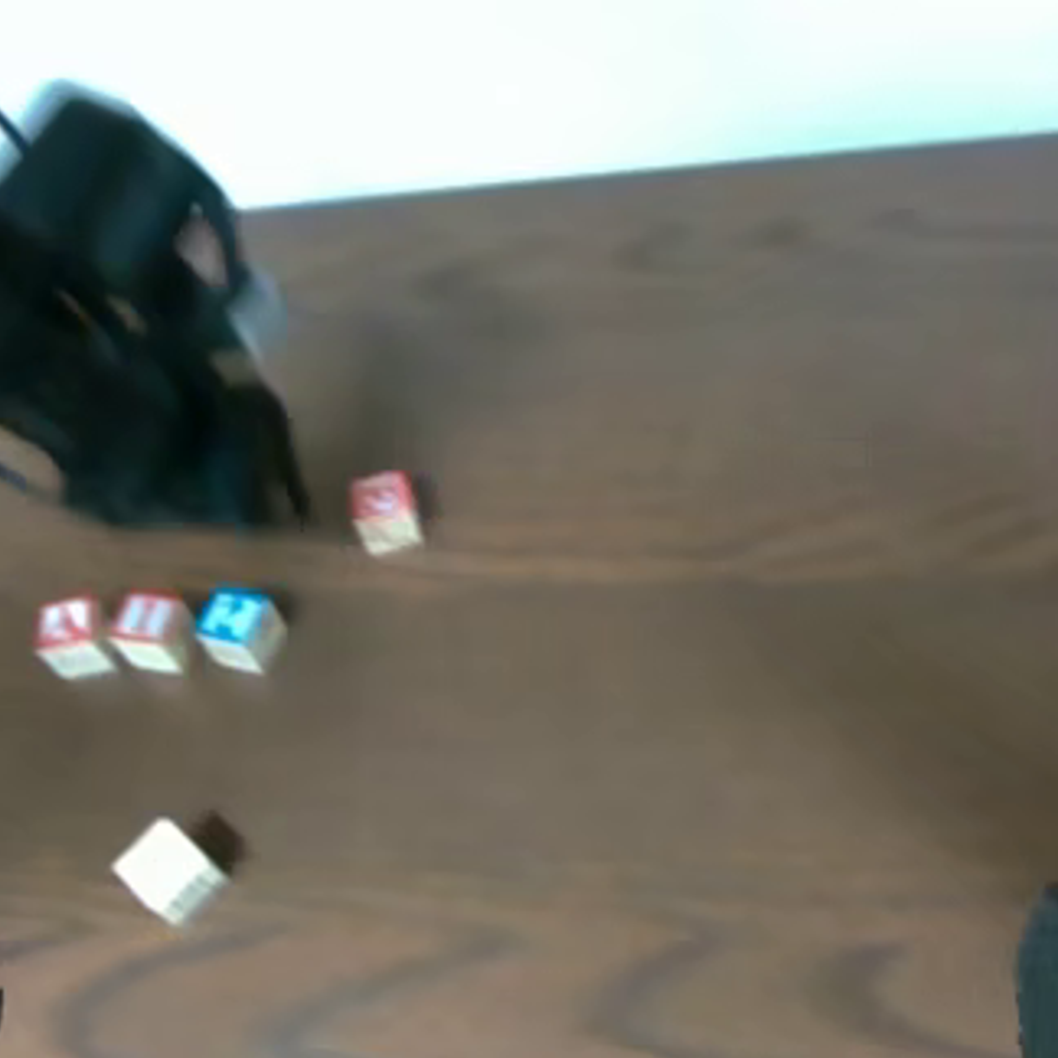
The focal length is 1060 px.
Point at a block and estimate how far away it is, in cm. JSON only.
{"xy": [240, 631], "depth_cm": 53.6}
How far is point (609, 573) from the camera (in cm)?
55.2
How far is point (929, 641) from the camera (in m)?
0.500
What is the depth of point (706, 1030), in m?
0.421
